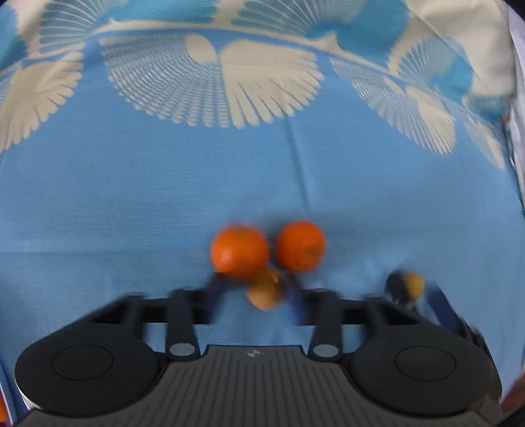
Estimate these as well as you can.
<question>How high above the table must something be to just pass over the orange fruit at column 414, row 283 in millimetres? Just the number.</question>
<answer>26</answer>
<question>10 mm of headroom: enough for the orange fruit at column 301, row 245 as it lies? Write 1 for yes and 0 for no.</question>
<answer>0</answer>
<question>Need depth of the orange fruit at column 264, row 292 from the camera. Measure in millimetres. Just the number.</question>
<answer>149</answer>
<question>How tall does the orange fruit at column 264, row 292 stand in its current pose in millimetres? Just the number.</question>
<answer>19</answer>
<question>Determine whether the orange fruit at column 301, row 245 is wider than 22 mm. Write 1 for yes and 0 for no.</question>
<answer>1</answer>
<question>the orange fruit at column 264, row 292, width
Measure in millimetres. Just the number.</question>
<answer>27</answer>
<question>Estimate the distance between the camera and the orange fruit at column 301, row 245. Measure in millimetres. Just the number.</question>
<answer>159</answer>
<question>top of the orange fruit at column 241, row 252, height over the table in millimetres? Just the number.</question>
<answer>25</answer>
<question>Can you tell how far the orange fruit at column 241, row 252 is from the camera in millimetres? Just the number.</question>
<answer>145</answer>
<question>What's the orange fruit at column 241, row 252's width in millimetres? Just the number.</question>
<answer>37</answer>
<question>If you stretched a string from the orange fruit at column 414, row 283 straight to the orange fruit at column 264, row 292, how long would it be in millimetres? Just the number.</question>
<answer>122</answer>
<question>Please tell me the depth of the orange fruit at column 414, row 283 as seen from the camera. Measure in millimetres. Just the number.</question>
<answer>161</answer>
